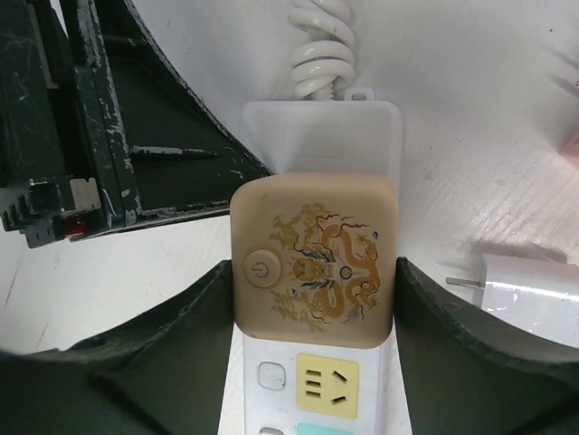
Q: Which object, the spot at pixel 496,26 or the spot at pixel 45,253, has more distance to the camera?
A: spot at pixel 45,253
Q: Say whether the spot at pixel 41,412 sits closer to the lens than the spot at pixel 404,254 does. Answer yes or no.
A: yes
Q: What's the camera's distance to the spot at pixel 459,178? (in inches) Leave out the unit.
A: 7.7
